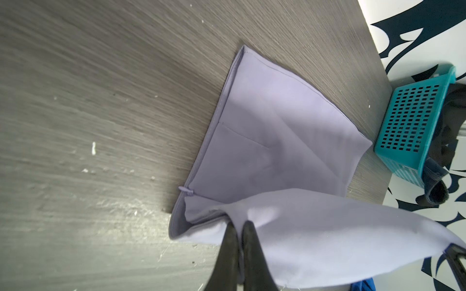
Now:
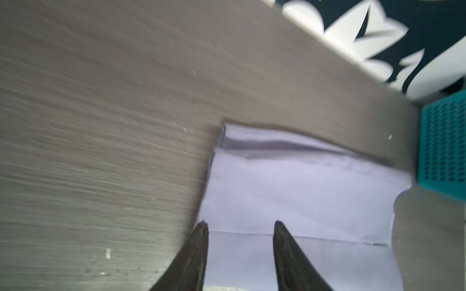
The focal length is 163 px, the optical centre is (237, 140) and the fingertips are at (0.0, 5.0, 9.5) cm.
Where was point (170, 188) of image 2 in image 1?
[178, 90]
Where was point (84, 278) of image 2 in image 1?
[59, 171]
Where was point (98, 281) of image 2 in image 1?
[79, 178]
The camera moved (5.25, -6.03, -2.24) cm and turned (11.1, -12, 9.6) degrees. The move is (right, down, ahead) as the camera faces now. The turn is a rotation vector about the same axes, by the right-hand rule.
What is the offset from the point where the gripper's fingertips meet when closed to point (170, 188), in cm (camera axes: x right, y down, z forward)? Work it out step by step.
Match in image 1: (178, 90)
Lens distortion: small, but non-square pixels can throw off triangulation
Depth ≈ 19.5 cm
Right of the camera ≈ -7.9 cm
Down from the camera ≈ 5.5 cm
From the fingertips = (right, down, depth) − fingertips = (-7.9, 5.5, 19.5) − (0.0, 5.0, 9.5) = (-7.9, 0.5, 10.0) cm
Between the fingers? no
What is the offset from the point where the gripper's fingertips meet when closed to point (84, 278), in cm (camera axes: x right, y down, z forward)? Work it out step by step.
Match in image 1: (59, 171)
Lens distortion: small, but non-square pixels can throw off triangulation
Depth ≈ 16.1 cm
Right of the camera ≈ -15.1 cm
Down from the camera ≈ 12.8 cm
From the fingertips = (right, down, depth) − fingertips = (-15.1, 12.8, 16.1) − (0.0, 5.0, 9.5) = (-15.1, 7.8, 6.6) cm
Between the fingers? no
